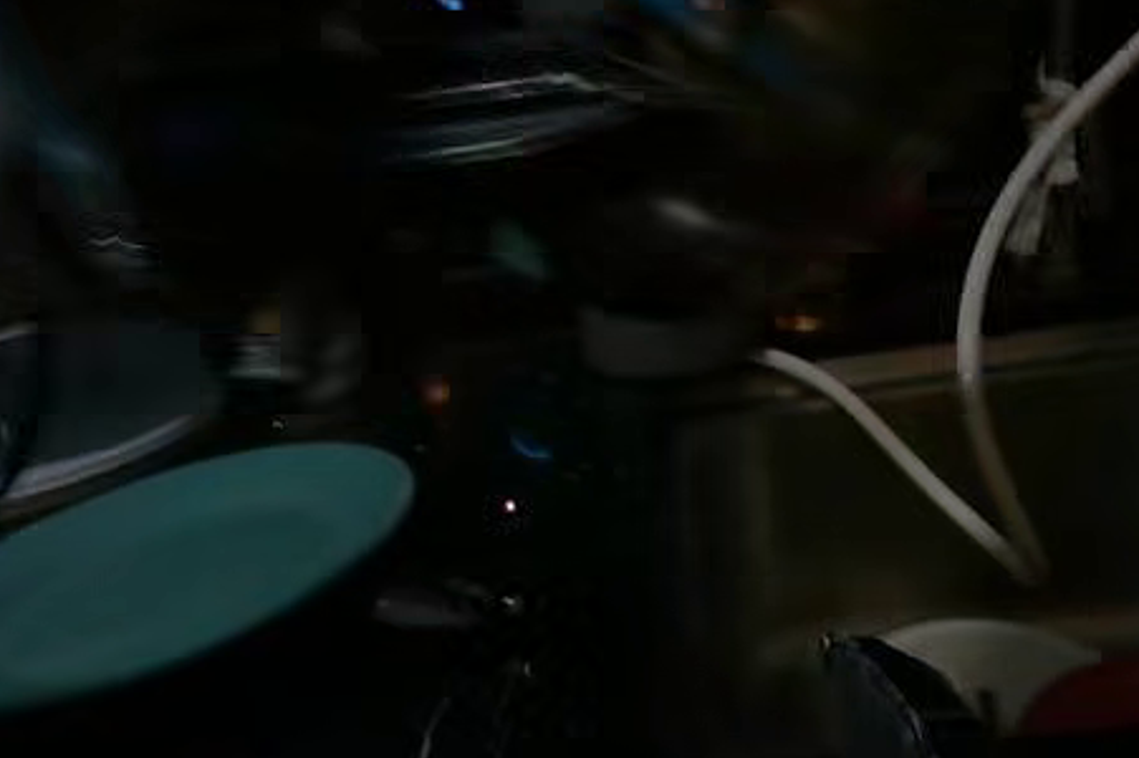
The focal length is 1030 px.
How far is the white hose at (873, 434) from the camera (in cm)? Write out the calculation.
True size ≈ 17.7 cm
Endpoints: (771, 349), (1024, 558)
Size in pixels = √((1024 - 771)² + (558 - 349)²) = 328 px
Depth = focal length · true size / size in pixels = 1030 · 17.7 / 328 = 55.6 cm
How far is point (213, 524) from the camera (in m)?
0.42
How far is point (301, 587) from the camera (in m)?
0.36
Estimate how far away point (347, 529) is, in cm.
39.6
